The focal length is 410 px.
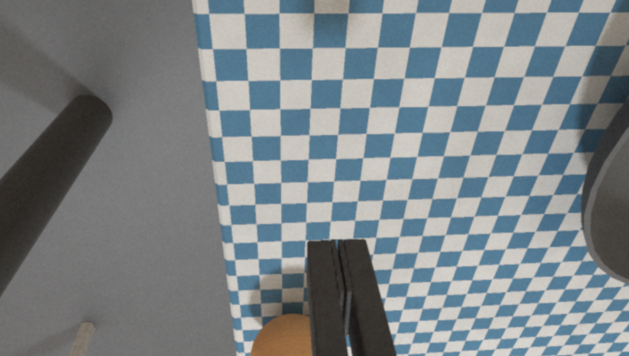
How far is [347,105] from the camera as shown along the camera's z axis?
0.194 m

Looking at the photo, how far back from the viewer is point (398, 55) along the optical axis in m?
0.183

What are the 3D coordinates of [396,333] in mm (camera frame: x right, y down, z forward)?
(62, 117, 308)

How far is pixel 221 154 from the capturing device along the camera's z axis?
0.202 m

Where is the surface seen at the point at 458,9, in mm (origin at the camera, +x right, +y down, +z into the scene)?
(60, -71, 174)

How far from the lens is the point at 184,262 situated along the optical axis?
3.725ft

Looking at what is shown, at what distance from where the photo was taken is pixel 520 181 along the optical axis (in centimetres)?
23.3

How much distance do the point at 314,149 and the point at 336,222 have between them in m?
0.052

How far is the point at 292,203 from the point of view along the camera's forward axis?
22.5 centimetres

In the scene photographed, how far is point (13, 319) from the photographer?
1202 millimetres

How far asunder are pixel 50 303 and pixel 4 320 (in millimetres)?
177

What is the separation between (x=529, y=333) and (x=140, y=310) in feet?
3.913

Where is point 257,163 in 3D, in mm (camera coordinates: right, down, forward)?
(-30, -8, 207)

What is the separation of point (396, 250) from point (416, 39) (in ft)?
0.427

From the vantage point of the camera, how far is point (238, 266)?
24.9 cm

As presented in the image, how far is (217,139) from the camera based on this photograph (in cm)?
19.7
